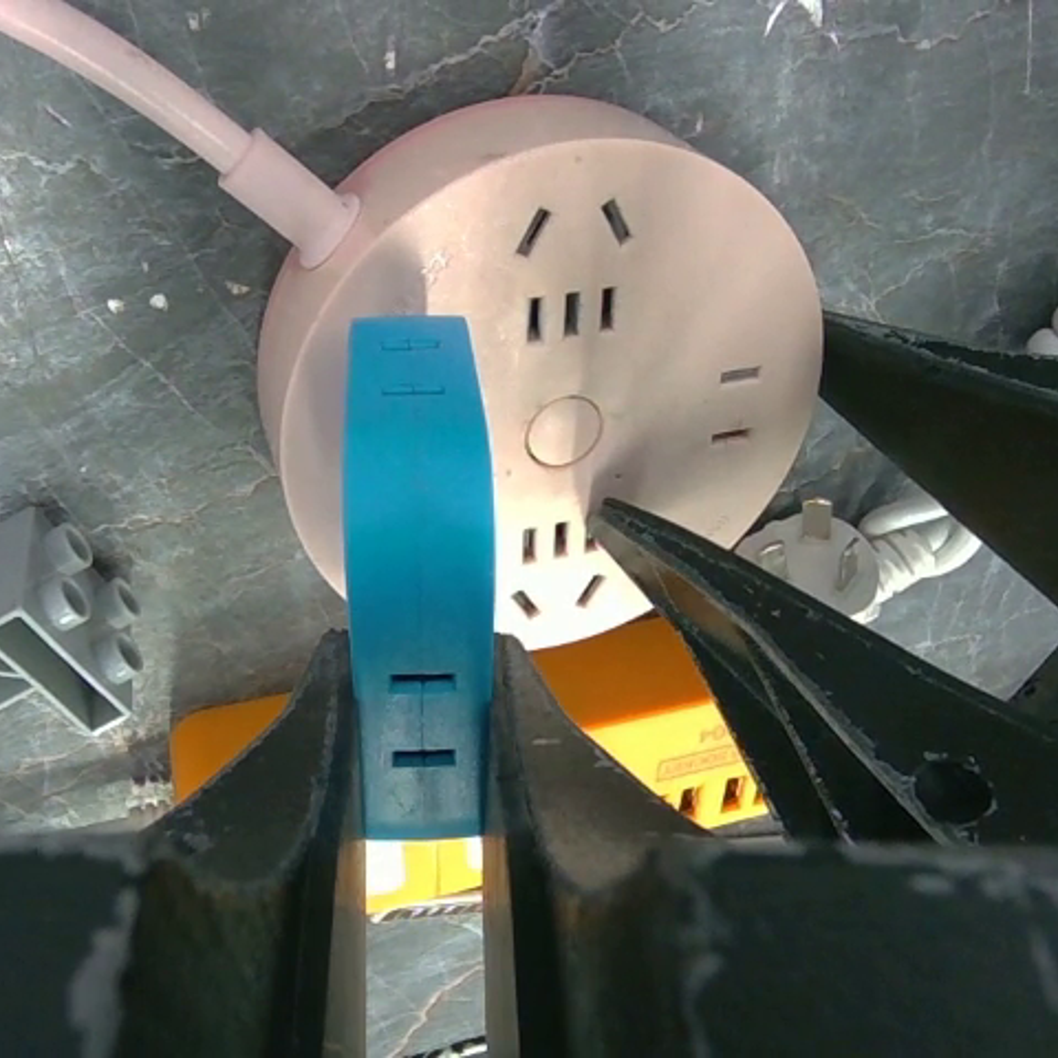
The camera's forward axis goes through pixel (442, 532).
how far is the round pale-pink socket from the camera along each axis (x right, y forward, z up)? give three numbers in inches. (1.0, 6.0, 1.5)
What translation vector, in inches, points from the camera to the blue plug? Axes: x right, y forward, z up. (-0.1, 4.0, 0.0)
